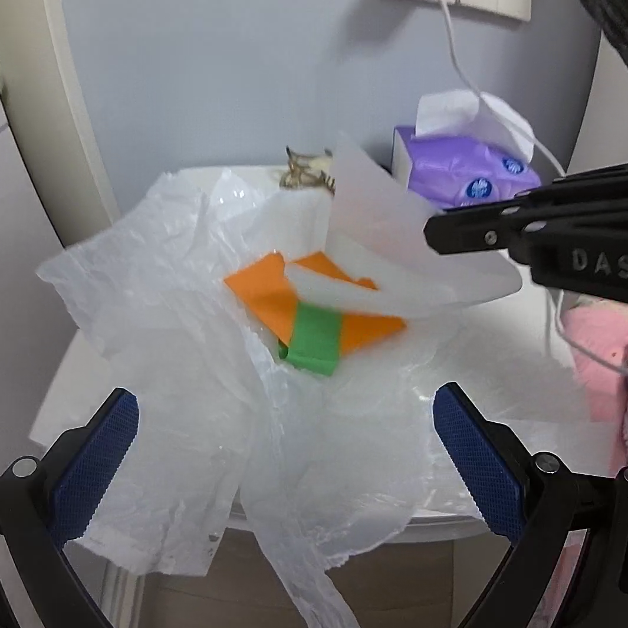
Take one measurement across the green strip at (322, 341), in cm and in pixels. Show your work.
Real size ≈ 3.0 cm
Edge pixels: (292, 332), (339, 346)
Size in the image = √((339 - 292)² + (346 - 332)²) = 49 px
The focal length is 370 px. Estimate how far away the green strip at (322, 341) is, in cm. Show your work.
Distance = focal length × real size / size in the image = 370 × 3.0 / 49 = 22.7 cm
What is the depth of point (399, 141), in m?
0.317
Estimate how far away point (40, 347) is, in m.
0.347
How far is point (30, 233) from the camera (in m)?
0.322
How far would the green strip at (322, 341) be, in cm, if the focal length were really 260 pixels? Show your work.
Distance = focal length × real size / size in the image = 260 × 3.0 / 49 = 15.9 cm
